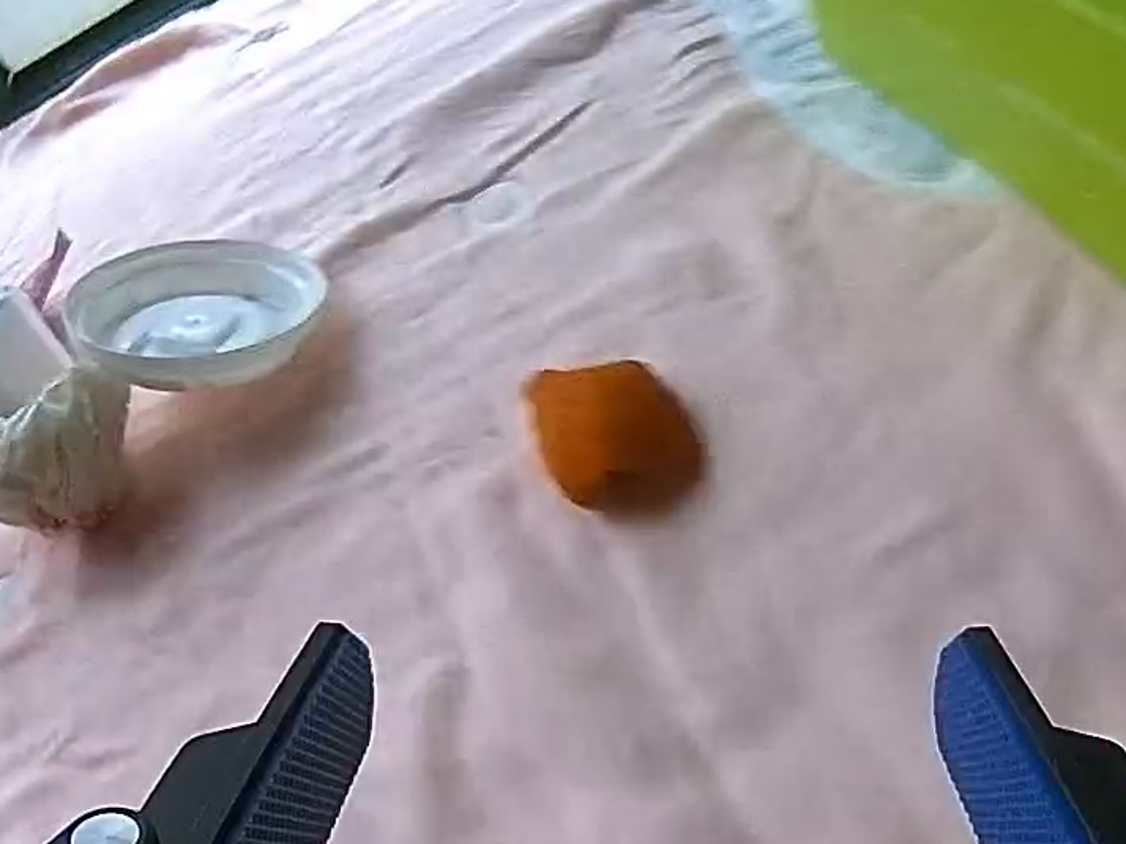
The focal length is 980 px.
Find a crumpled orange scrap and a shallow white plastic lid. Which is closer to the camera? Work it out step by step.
Crumpled orange scrap: at (611, 436), depth ≈ 24.4 cm
Shallow white plastic lid: at (196, 313), depth ≈ 32.0 cm
Depths: 24.4 < 32.0
Closer to the camera: crumpled orange scrap
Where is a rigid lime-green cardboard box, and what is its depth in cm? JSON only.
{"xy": [1118, 0], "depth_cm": 20.3}
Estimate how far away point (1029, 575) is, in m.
0.208
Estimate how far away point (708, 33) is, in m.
0.401
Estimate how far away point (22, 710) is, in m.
0.245
